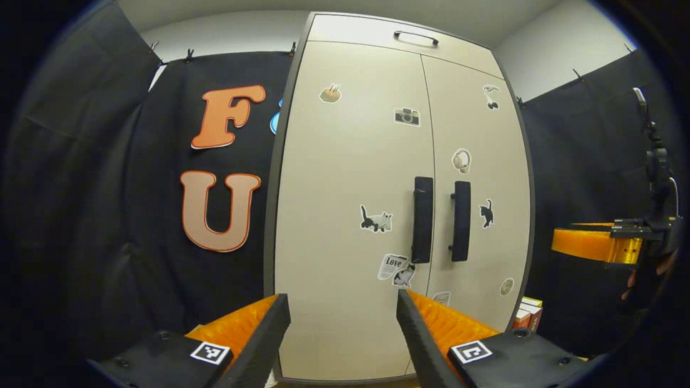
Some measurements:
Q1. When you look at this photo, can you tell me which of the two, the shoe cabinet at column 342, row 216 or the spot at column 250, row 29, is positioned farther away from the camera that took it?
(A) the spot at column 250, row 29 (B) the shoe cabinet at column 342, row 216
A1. A

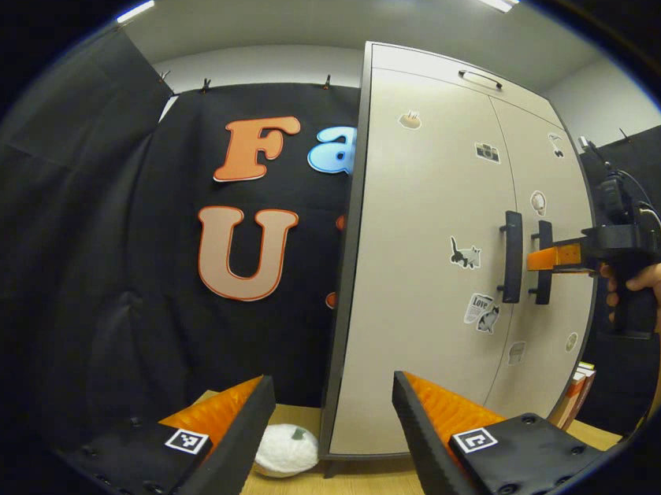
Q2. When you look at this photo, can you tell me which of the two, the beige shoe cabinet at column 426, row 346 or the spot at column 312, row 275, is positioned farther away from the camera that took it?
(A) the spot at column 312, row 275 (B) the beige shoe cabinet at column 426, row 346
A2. A

